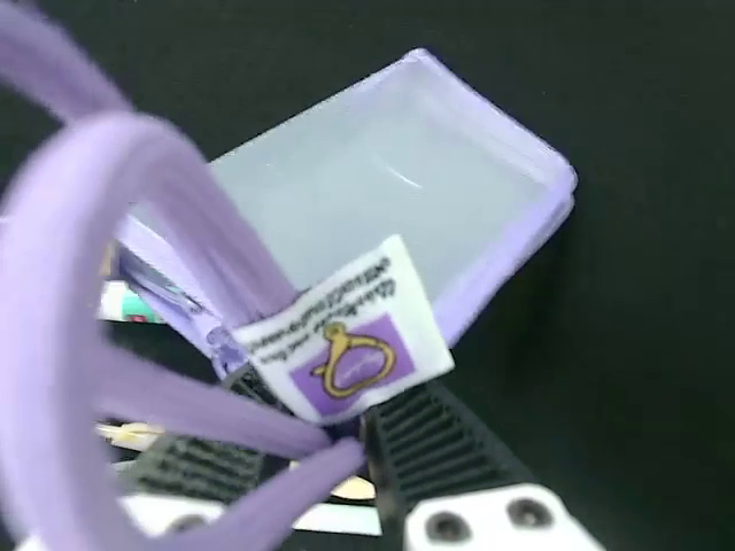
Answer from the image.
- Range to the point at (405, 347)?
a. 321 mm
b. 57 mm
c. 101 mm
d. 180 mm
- c
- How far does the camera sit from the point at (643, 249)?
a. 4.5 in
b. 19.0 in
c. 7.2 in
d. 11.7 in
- d
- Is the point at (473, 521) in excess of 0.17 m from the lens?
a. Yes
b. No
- b
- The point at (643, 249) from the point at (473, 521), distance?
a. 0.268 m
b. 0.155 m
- a
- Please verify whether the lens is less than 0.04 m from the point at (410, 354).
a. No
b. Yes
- a
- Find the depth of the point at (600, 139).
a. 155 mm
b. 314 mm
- b
